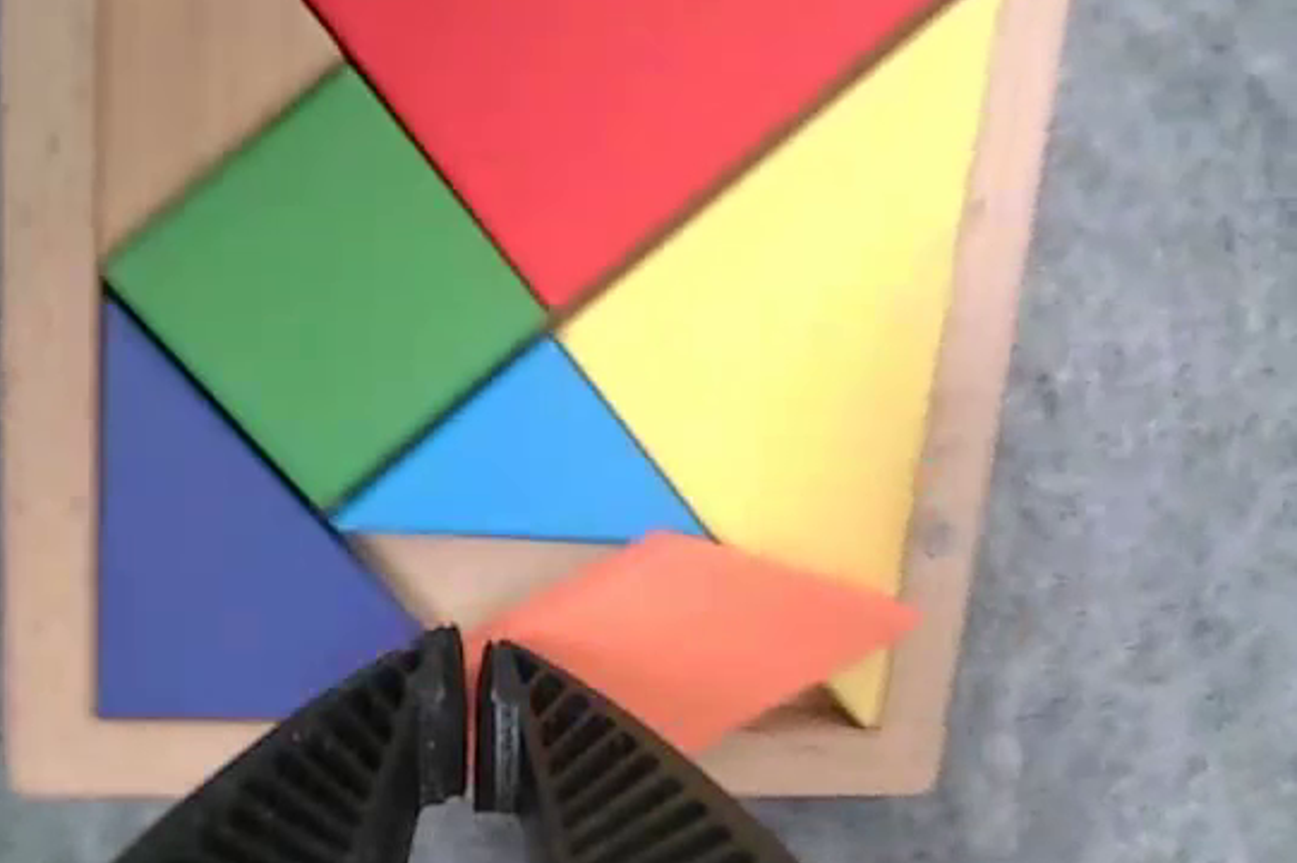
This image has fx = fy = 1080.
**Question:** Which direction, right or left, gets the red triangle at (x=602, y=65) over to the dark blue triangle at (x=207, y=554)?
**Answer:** left

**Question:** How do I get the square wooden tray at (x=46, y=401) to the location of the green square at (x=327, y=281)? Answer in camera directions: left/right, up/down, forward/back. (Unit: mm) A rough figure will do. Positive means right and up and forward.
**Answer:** 30, 14, 2

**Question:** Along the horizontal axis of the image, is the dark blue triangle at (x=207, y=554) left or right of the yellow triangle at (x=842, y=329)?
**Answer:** left

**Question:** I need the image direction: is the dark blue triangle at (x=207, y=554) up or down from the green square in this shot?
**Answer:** down

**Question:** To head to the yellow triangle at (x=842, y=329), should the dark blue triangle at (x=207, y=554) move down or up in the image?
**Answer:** up

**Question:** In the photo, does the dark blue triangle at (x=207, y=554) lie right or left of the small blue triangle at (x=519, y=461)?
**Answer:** left

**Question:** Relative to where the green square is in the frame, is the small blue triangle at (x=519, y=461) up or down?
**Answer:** down

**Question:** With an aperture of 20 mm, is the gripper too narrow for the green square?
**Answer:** Yes.

